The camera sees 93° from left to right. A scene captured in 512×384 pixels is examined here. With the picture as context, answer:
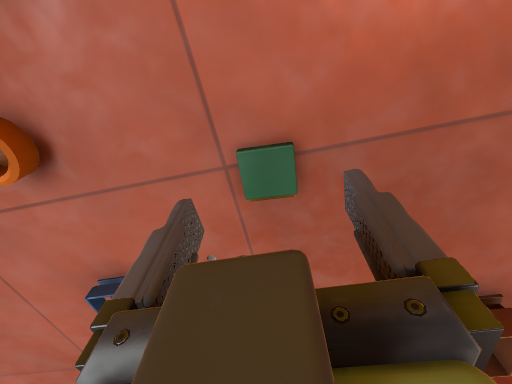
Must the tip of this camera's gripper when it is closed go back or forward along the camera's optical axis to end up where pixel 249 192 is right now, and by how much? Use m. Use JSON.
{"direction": "forward", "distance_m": 0.052}

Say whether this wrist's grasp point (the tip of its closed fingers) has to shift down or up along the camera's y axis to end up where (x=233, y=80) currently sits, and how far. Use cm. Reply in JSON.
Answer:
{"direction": "up", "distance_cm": 8.6}

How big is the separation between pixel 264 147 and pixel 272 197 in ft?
0.151

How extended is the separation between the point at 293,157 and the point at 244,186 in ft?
0.156

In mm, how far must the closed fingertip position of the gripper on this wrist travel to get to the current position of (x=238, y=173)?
61

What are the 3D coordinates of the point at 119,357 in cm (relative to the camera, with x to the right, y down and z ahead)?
(-3.6, 4.4, 6.5)

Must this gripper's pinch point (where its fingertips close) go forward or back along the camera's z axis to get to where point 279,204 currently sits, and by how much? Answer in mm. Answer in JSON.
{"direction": "forward", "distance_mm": 68}

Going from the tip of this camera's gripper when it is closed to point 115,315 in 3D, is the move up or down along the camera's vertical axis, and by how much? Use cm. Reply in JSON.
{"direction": "down", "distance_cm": 3.2}

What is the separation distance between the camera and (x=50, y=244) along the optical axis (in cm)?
25.9

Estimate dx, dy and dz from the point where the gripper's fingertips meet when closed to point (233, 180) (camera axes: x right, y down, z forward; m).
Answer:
(-0.028, -0.017, 0.056)

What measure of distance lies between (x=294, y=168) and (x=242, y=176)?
0.141 feet

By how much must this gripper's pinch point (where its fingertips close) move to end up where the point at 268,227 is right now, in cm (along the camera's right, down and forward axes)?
(0.4, 2.8, 8.2)

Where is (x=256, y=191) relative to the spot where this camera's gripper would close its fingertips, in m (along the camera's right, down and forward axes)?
(-0.008, -0.008, 0.052)

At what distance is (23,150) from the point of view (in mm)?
191

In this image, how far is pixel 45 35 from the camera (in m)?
0.161

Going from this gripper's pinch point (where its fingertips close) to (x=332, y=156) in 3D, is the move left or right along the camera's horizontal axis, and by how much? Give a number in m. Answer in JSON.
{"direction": "right", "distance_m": 0.055}

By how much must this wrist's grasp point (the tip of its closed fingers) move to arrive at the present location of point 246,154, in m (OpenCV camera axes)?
(-0.015, -0.037, 0.034)

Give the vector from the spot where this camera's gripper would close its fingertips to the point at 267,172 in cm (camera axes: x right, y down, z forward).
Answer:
(0.1, -2.3, 4.2)

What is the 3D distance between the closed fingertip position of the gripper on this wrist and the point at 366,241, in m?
0.062

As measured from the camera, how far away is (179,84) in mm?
175
